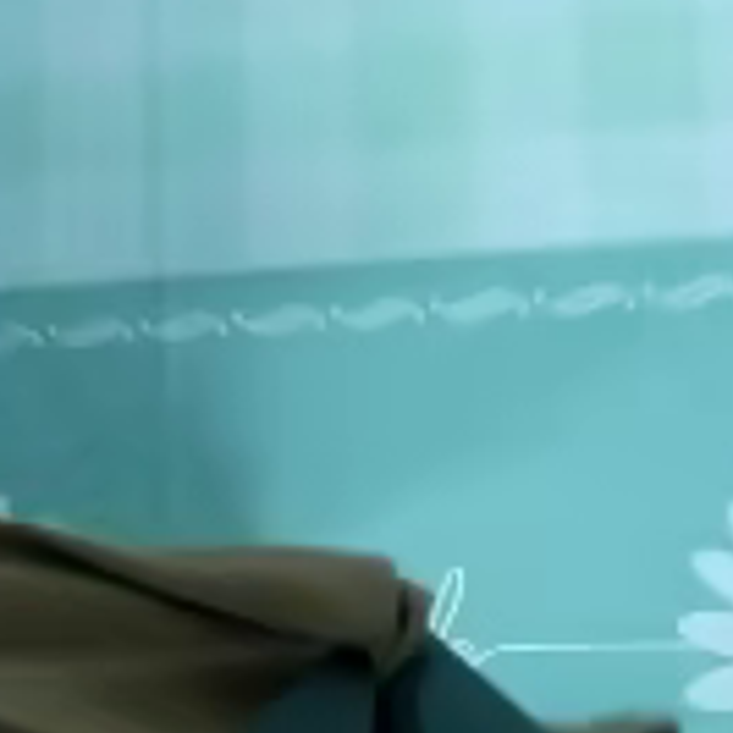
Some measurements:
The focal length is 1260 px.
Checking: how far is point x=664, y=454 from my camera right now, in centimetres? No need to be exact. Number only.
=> 41
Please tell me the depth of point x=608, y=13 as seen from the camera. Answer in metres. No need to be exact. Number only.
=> 0.43
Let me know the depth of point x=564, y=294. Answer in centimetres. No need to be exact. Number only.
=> 42
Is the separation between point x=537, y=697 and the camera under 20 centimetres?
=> no
